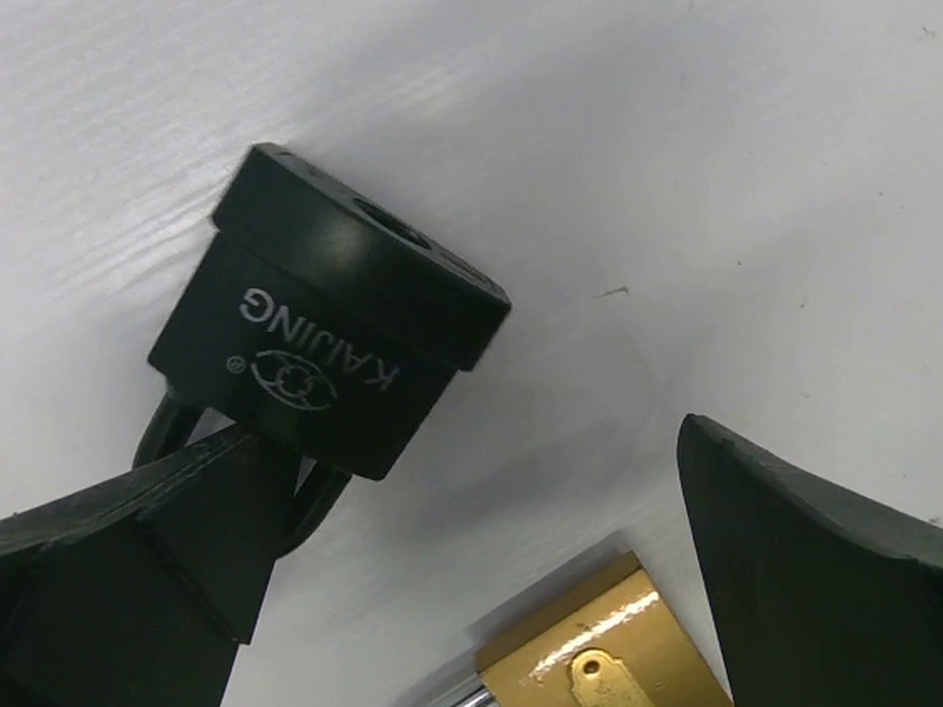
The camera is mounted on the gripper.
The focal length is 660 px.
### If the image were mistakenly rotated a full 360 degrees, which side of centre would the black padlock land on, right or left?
left

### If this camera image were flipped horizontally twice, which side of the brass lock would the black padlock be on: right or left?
left

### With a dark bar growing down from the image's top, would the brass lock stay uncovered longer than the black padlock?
yes

